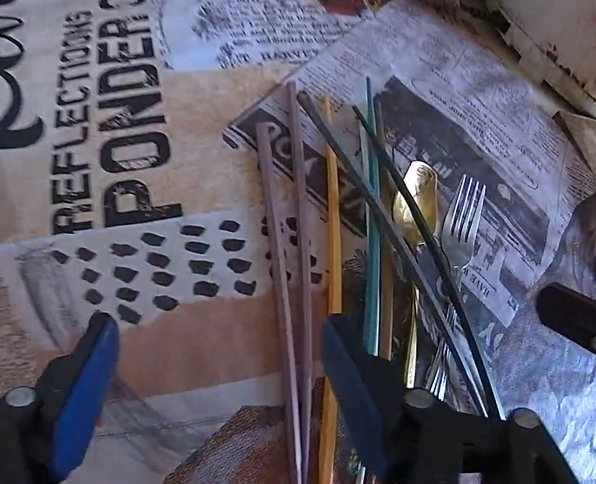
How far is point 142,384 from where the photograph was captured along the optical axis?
0.154 m

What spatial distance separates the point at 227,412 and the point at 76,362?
9.2 centimetres

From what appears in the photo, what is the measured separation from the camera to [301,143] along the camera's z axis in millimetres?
225

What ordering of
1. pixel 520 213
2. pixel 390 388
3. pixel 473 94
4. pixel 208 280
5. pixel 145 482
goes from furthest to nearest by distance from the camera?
1. pixel 473 94
2. pixel 520 213
3. pixel 208 280
4. pixel 145 482
5. pixel 390 388

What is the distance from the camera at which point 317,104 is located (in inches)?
9.83

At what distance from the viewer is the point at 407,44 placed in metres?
0.316

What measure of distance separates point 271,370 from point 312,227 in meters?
0.078

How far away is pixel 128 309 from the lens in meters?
0.166

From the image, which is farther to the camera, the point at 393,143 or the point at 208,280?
the point at 393,143

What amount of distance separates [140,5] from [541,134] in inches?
14.98

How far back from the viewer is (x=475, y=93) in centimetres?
30.8

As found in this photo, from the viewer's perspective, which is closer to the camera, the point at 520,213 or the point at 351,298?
the point at 351,298

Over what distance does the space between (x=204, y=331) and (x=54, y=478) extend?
116mm

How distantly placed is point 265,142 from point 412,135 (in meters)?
0.107

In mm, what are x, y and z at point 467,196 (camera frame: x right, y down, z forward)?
(116, -29, 246)

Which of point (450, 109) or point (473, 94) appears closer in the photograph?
point (450, 109)

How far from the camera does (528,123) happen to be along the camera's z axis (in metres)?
0.314

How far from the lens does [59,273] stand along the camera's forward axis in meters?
0.163

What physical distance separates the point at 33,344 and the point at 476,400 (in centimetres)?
22.9

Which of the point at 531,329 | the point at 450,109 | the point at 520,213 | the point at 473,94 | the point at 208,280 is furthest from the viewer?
the point at 473,94

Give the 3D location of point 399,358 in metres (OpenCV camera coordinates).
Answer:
(0.054, 0.059, 0.190)

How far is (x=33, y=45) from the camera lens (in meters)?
0.219

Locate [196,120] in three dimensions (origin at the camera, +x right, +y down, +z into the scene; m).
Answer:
(-0.059, -0.074, 0.220)
